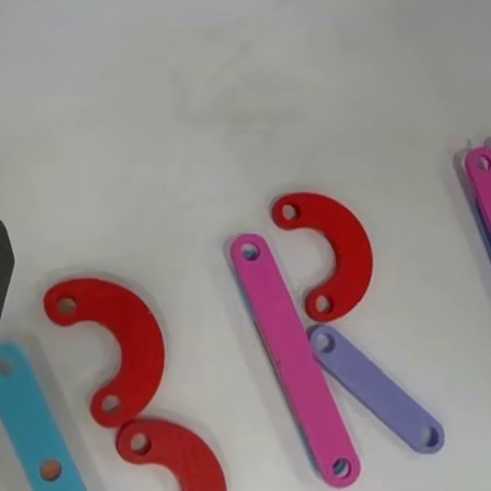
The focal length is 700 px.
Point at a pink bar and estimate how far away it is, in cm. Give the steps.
Location: (253, 258)
Endpoints: (241, 235), (347, 486)
Apparent size = √((347 - 241)² + (486 - 235)²) = 272 px
Real size ≈ 13.1 cm
Depth = focal length × real size / apparent size = 700 × 13.1 / 272 = 33.7 cm
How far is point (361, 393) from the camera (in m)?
0.346
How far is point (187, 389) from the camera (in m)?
0.334
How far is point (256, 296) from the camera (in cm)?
34.0
